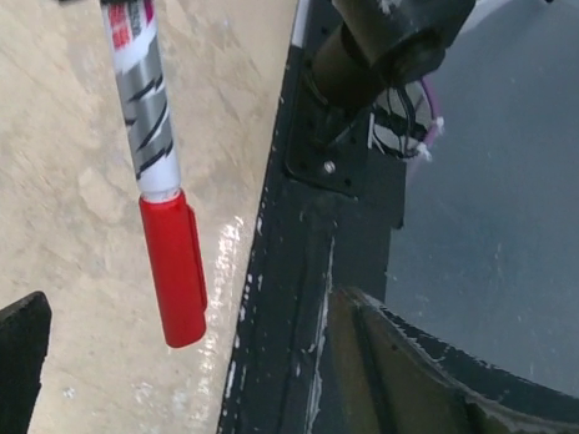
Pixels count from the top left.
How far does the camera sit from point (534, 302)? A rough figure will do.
The depth of point (534, 302) is 49 centimeters.
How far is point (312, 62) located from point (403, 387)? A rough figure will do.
The direct distance between point (312, 62) and point (403, 387) works out to 40 centimeters.
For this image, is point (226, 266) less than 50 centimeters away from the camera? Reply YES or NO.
YES
